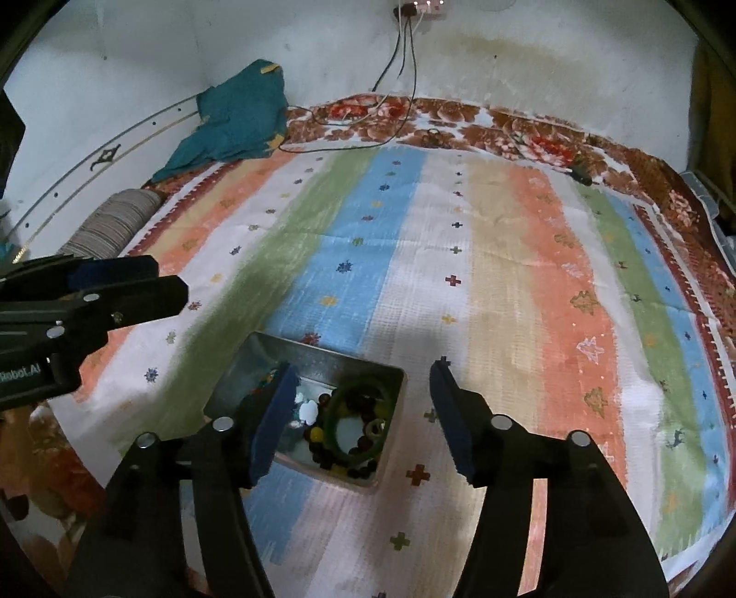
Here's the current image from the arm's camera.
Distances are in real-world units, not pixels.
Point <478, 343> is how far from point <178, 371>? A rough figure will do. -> 34 cm
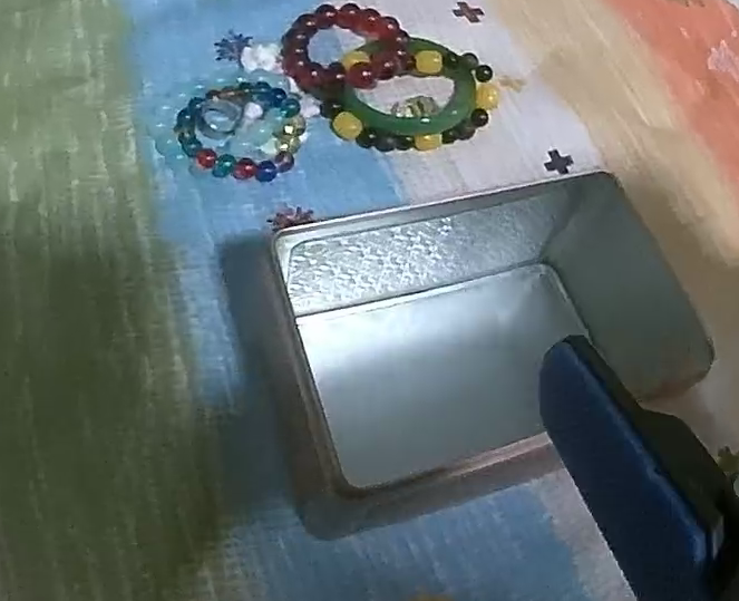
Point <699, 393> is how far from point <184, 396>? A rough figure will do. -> 22 cm
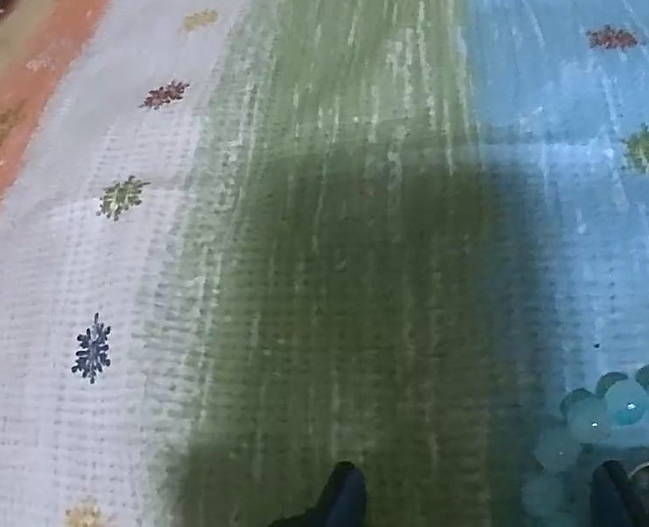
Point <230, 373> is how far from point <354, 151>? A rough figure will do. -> 8 cm
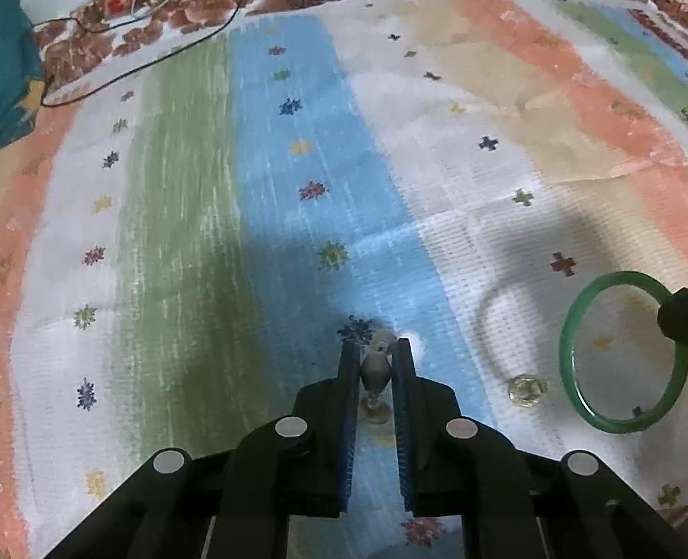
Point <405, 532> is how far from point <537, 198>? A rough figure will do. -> 24 cm
